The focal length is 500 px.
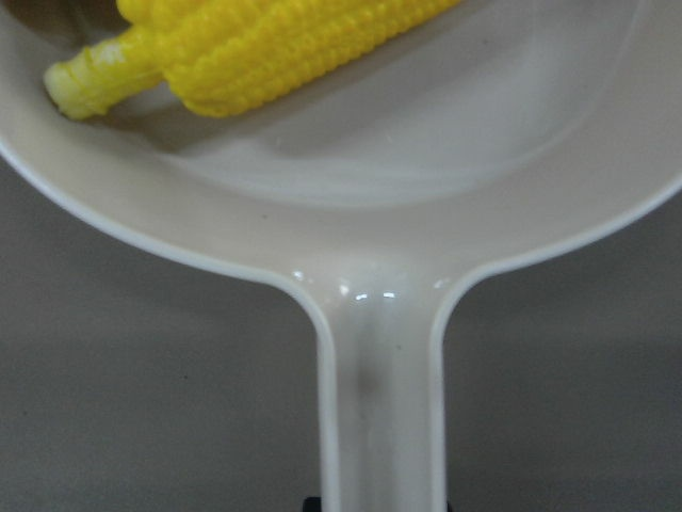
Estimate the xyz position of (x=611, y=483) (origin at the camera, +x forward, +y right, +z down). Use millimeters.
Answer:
(217, 118, 99)

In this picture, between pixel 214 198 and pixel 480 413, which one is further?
pixel 480 413

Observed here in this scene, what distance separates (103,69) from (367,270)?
0.10 metres

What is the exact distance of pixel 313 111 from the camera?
0.581 feet

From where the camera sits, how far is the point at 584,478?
21.5cm

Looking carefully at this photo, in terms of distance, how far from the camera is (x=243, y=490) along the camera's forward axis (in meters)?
0.20

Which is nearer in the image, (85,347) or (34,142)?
(34,142)

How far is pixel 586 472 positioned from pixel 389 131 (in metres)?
0.17

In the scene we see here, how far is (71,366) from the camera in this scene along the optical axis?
0.609ft

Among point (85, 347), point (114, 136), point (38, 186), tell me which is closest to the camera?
point (38, 186)

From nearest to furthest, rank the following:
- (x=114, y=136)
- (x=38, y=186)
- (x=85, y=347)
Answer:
(x=38, y=186) → (x=114, y=136) → (x=85, y=347)

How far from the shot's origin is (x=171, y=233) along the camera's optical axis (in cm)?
13.5

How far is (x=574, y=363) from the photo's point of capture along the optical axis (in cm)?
20.2

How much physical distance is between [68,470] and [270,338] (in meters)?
0.10

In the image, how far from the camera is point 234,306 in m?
0.18

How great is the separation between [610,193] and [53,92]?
16.2 centimetres

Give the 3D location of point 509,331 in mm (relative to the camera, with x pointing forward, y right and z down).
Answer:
(196, 67, 29)

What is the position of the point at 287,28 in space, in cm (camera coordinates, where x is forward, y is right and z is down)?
(13.7, -1.5, -6.4)

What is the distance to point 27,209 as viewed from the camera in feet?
0.56

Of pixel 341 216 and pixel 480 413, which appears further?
pixel 480 413

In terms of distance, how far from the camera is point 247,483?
202 millimetres

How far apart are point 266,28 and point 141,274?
9.7 cm

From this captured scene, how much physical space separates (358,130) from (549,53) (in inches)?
2.99
